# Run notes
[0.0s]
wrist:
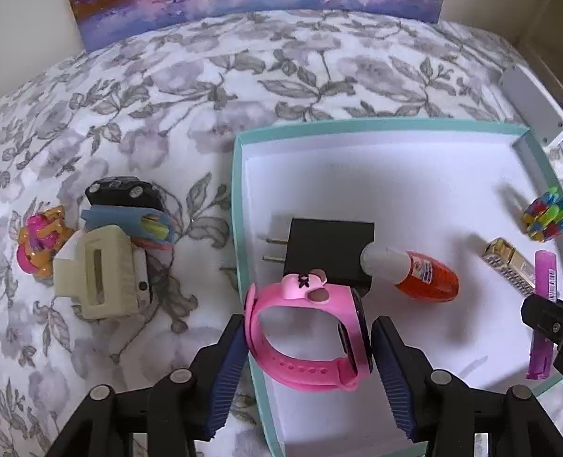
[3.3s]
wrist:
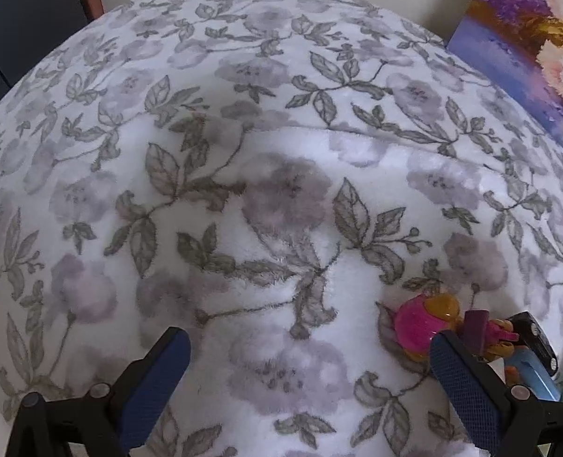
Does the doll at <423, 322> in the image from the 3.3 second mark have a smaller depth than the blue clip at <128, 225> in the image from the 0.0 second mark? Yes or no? yes
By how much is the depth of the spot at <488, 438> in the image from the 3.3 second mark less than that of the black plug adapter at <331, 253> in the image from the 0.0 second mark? 4.5 in
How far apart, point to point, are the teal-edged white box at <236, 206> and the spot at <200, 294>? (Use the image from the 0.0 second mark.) about 2.6 in
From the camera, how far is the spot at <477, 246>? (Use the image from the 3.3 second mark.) about 7.6 in
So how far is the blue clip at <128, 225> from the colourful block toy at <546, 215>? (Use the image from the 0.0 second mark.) about 12.4 in
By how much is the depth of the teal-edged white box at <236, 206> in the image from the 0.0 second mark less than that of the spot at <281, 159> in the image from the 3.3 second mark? 1.1 in
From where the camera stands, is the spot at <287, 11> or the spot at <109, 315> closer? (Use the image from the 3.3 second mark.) the spot at <109, 315>
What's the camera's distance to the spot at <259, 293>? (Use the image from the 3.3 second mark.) about 6.9 in
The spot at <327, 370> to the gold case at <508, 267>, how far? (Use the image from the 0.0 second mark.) about 6.2 in
